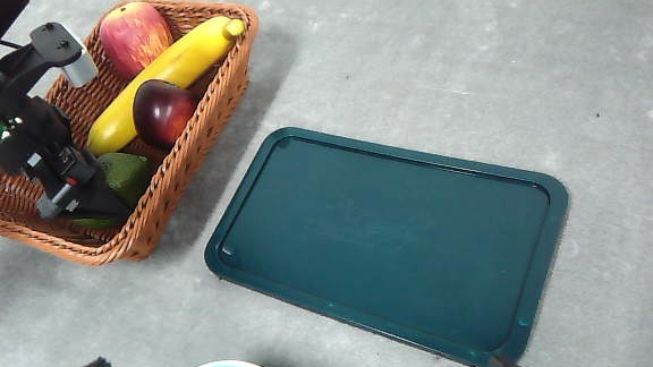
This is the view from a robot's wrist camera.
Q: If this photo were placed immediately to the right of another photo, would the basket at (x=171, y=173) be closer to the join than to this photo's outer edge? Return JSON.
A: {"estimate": "yes"}
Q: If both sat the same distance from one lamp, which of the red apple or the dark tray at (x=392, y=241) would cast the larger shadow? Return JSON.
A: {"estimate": "the dark tray"}
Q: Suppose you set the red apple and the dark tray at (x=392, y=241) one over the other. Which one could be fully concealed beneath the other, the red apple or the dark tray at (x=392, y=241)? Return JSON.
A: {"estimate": "the red apple"}
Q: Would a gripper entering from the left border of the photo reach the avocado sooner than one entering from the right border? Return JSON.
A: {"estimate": "yes"}
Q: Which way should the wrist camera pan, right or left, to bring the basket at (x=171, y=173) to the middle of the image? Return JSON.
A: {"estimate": "left"}
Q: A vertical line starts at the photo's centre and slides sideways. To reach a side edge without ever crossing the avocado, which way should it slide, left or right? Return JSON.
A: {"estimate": "right"}
